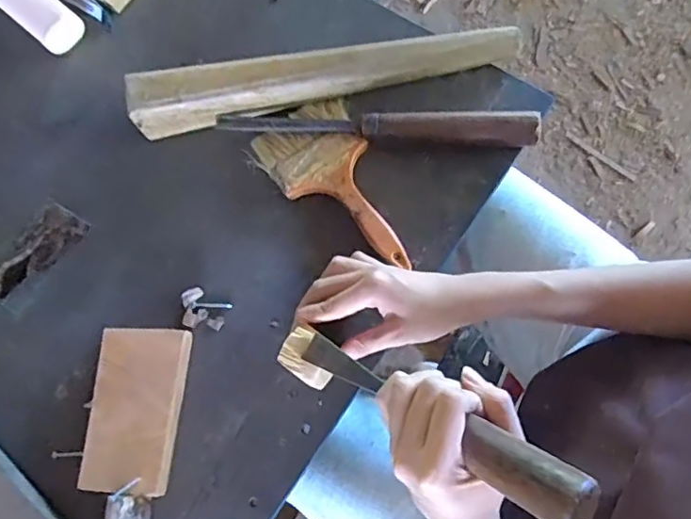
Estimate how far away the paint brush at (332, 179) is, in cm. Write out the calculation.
Edges: (309, 104), (405, 268)
Actual span across the line of sight ≈ 17.4 cm
Span in the image = √((405 − 309)² + (268 − 104)²) = 190 px
Focal length ≈ 560 px
Distance from the camera = focal length × actual span ÷ span in the image = 560 × 17.4 ÷ 190 = 51.3 cm
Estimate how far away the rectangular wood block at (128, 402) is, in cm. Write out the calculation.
Edges: (138, 328), (110, 494)
Actual span across the line of sight ≈ 13.9 cm
Span in the image = √((138 − 110)² + (494 − 328)²) = 168 px
Distance from the camera = focal length × actual span ÷ span in the image = 560 × 13.9 ÷ 168 = 46.3 cm
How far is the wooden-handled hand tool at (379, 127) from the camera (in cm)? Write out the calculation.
Edges: (221, 129), (541, 129)
Actual span across the line of sight ≈ 29.2 cm
Span in the image = 541 − 221 = 320 px
Distance from the camera = focal length × actual span ÷ span in the image = 560 × 29.2 ÷ 320 = 51.1 cm
